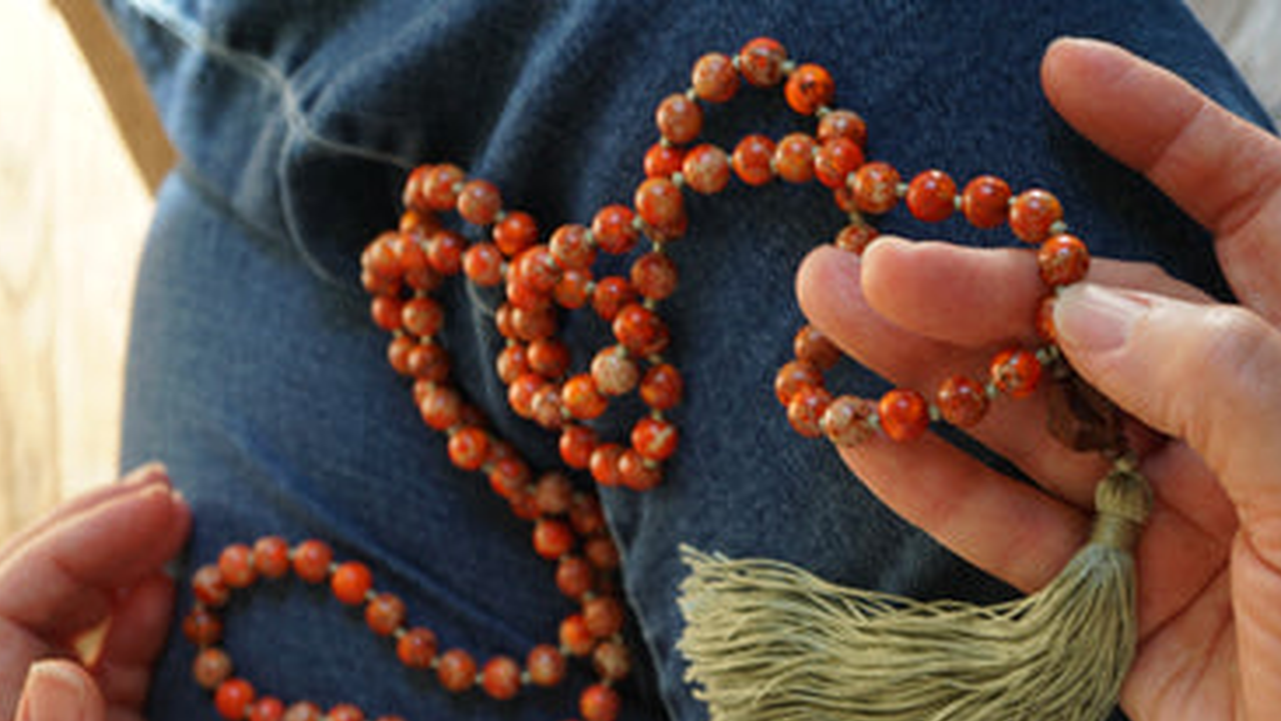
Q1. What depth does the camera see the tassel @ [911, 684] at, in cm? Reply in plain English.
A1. It's about 33.9 cm away.

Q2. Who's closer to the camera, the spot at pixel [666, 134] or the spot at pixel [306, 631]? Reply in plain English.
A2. The spot at pixel [666, 134] is nearer the lens.

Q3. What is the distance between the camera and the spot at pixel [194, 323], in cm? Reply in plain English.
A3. It's 42.7 cm away.

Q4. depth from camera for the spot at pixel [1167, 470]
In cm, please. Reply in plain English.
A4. Looks like 33.8 cm.

